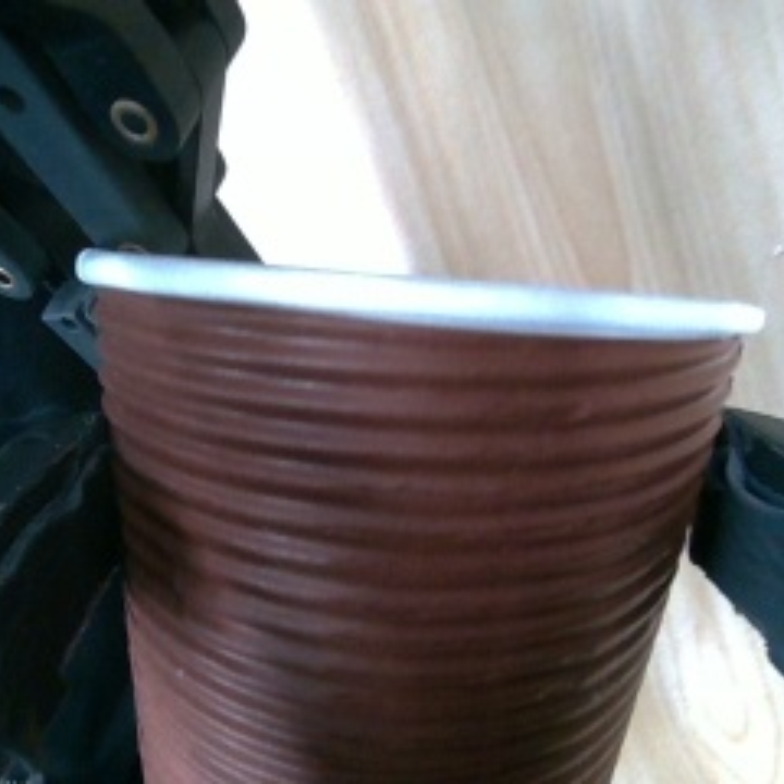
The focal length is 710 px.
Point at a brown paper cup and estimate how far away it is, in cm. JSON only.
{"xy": [413, 449], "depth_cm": 6.1}
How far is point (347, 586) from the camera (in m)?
0.065
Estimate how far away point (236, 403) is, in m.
0.063
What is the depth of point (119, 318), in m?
0.071
